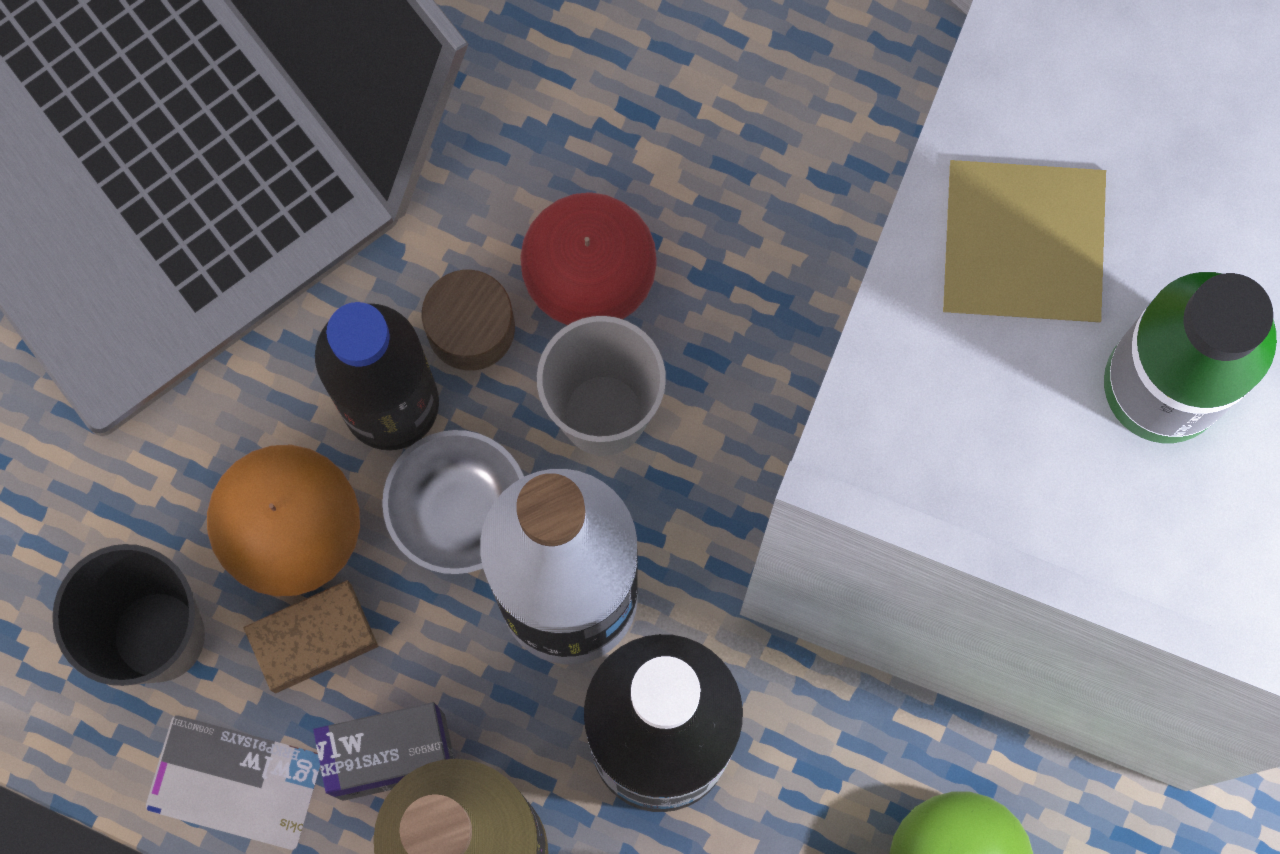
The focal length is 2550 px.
Operator: What's the minimum gripper opening that fits around the card near 234,782? Measure in m. Just the number.
Robot: 0.05
Operator: What is the length of the card near 234,782 at its widest or tallest, whichever is longer? Measure in m. Just the number.
Robot: 0.09
Operator: Tell me the distance from the viewpoint to the card near 234,782. Measure in m. Just the number.
Robot: 1.39
Operator: whats closer to the camera the cylinder near 468,319 or the bottle near 1191,356
Robot: bottle
